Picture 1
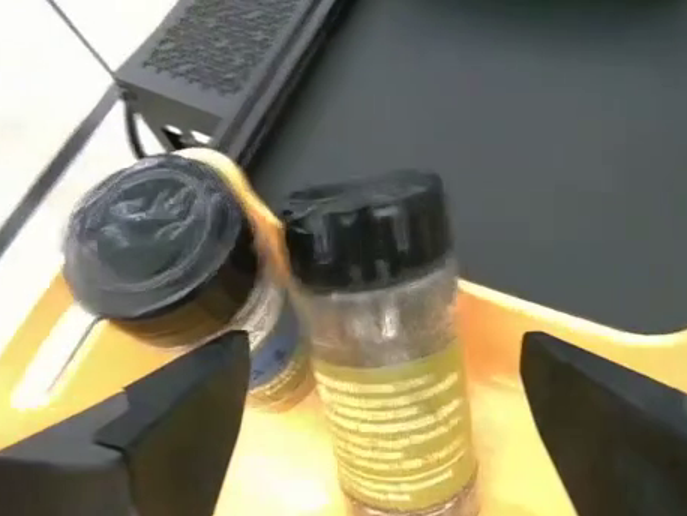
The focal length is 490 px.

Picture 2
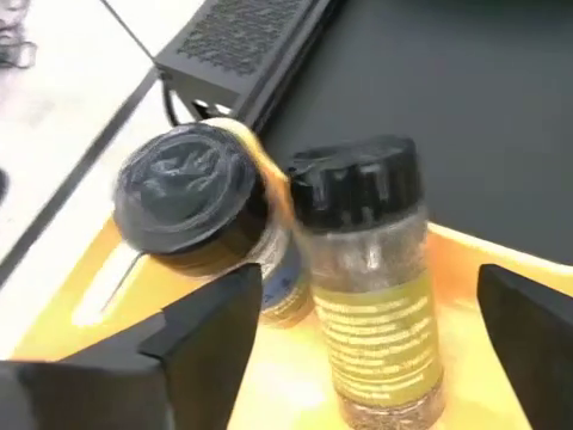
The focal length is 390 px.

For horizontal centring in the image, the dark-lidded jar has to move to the right.
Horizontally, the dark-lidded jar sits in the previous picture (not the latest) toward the left.
